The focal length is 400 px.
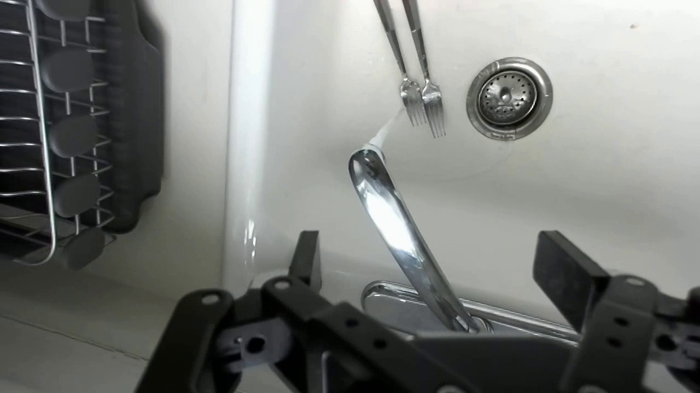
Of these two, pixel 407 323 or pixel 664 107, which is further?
pixel 664 107

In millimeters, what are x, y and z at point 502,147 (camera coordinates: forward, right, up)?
(583, 217, 74)

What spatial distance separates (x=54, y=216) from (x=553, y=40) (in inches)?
24.58

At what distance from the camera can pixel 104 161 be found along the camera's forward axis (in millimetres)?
452

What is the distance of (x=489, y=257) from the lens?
21.26 inches

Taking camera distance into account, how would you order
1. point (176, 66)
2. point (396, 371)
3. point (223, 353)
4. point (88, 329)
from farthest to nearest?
point (88, 329) > point (176, 66) > point (223, 353) > point (396, 371)

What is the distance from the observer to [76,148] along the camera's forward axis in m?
0.407

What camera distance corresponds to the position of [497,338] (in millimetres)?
97

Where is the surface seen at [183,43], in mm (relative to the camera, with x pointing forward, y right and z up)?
(449, -189, 174)

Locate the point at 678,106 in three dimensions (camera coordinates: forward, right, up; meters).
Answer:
(0.511, 0.415, 0.117)

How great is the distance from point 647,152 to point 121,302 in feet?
2.403

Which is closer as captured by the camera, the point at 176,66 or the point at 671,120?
the point at 176,66

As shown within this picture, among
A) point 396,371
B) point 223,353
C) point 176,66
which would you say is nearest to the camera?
point 396,371

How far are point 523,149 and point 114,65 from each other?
522mm

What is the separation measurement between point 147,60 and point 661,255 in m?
0.698

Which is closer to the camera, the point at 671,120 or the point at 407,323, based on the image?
the point at 407,323

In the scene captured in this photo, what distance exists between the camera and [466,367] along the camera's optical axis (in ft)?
0.281

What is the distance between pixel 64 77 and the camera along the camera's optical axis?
37.6cm

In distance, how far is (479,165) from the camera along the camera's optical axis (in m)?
0.595

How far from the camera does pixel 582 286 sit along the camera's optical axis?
12.9 centimetres

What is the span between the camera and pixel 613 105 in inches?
20.97

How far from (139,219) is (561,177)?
1.911 ft

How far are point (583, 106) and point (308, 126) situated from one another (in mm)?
375
